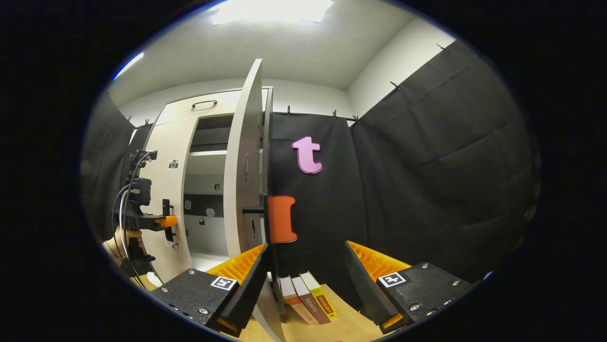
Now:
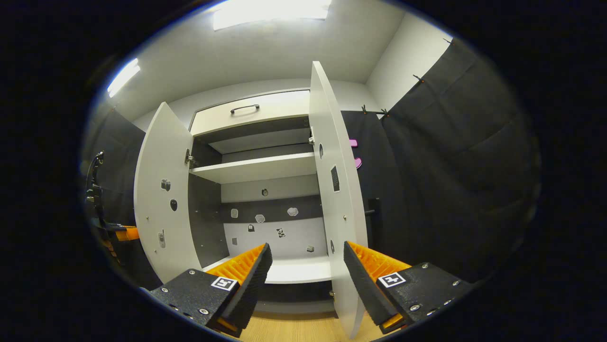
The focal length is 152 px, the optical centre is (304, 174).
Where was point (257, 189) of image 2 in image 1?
[211, 183]
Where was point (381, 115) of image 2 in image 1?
[352, 122]
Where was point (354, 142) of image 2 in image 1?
[317, 146]
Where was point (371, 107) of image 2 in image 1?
[343, 113]
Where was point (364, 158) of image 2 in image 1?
[326, 163]
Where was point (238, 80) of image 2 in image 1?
[222, 75]
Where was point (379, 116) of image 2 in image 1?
[349, 122]
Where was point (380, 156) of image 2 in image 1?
[342, 162]
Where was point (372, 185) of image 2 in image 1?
[329, 191]
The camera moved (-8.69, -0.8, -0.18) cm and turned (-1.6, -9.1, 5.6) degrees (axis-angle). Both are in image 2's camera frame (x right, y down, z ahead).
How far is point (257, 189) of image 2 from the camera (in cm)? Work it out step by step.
Match in image 1: (211, 183)
Lens distortion: too large to triangulate
Depth ~ 53.3 cm
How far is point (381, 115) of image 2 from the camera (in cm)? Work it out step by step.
Match in image 1: (352, 122)
Lens distortion: too large to triangulate
Depth ~ 77.5 cm
